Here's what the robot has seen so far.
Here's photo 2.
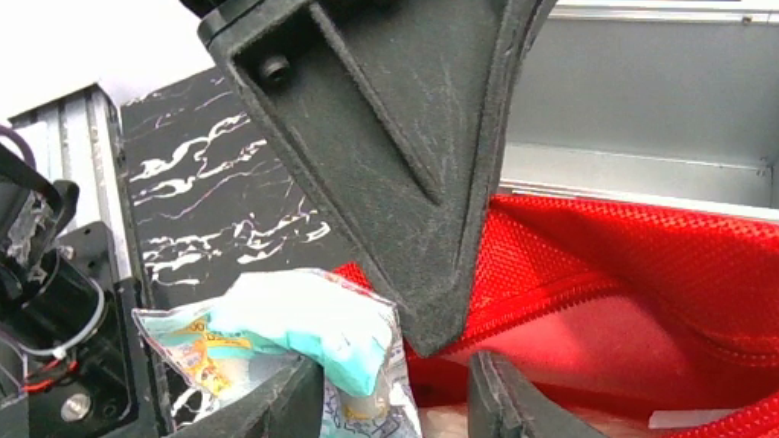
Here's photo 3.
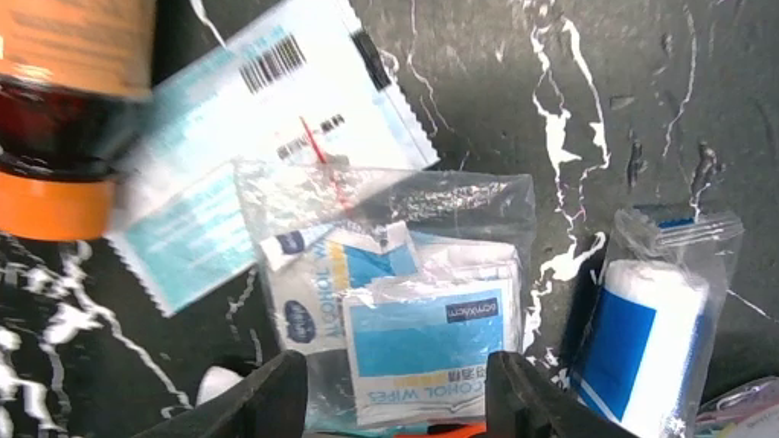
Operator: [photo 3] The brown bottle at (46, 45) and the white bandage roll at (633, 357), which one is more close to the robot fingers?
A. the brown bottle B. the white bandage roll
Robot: B
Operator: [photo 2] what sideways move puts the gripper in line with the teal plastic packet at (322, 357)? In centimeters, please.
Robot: left by 1.5 centimetres
